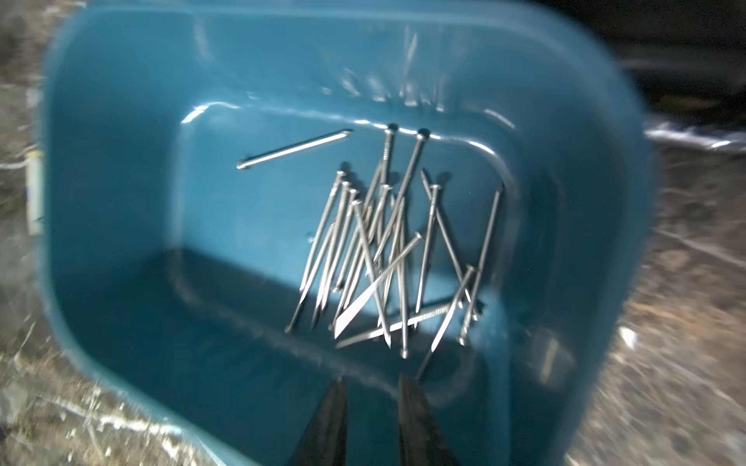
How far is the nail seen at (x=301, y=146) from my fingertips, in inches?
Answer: 4.9
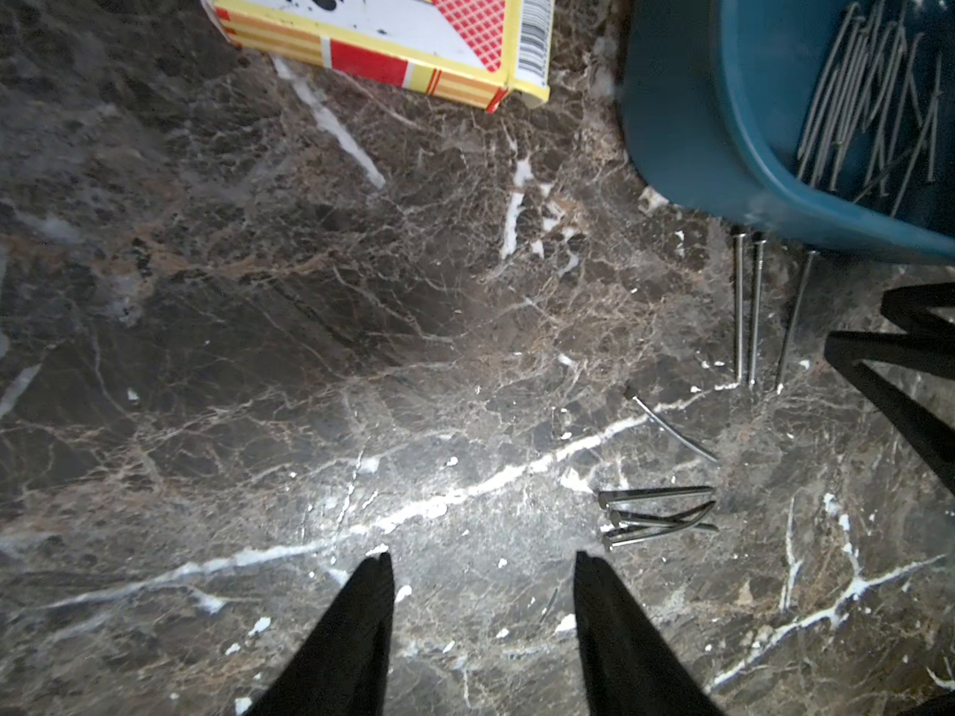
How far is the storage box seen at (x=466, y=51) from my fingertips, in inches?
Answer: 5.9
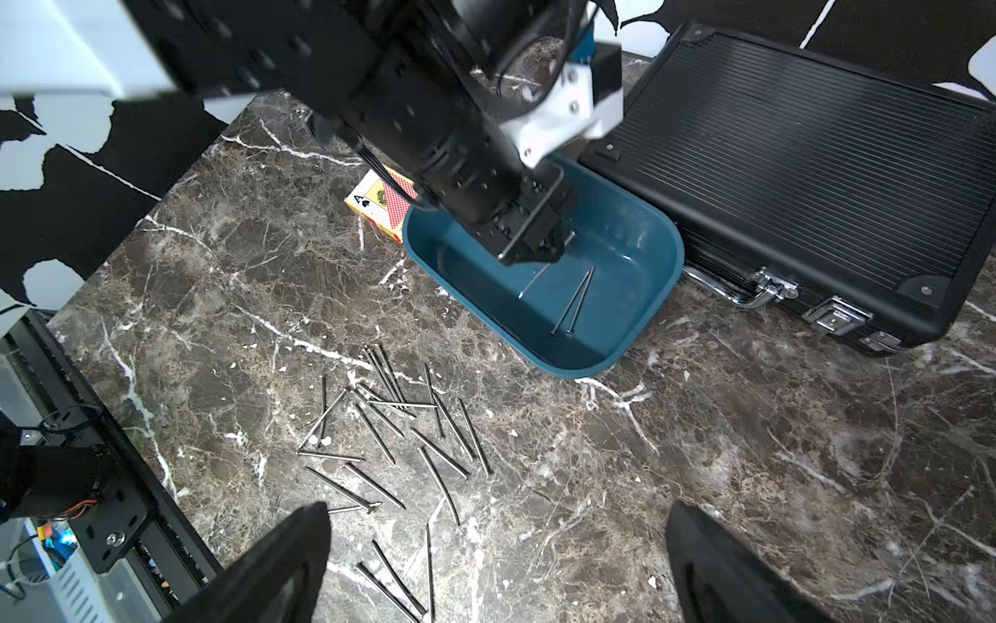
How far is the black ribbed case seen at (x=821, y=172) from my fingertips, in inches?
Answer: 14.5
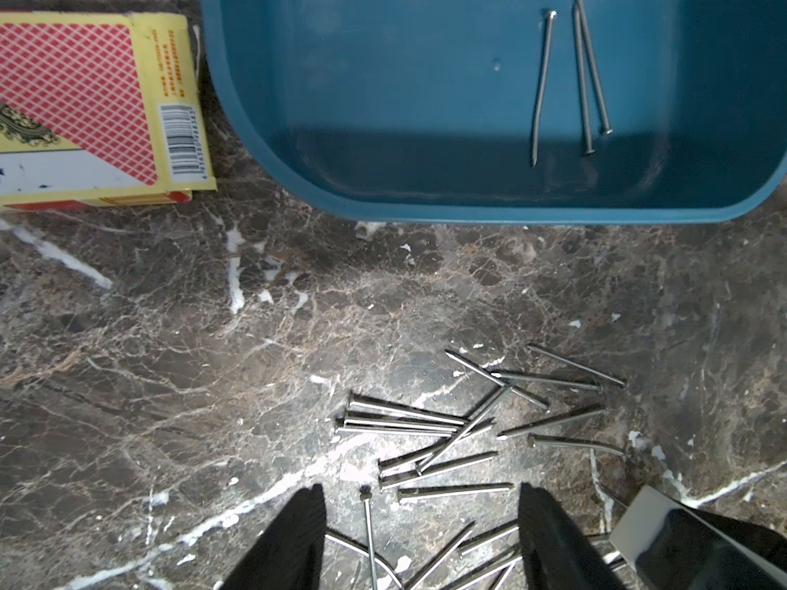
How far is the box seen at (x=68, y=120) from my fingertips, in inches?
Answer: 7.4
